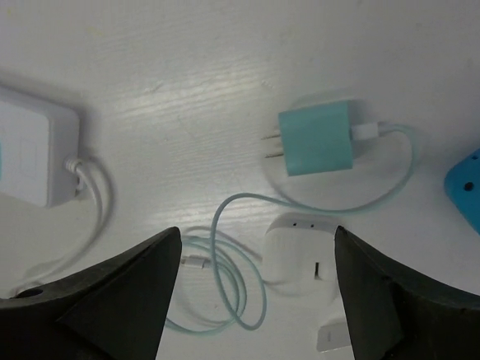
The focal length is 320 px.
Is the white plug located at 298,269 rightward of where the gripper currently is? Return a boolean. true
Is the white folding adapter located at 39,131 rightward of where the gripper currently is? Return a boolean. false
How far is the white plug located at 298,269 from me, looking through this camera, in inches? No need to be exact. 9 inches
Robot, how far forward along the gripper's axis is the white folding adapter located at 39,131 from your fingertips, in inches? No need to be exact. 4 inches
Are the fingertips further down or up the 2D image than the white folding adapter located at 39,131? down
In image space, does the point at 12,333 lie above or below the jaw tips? below
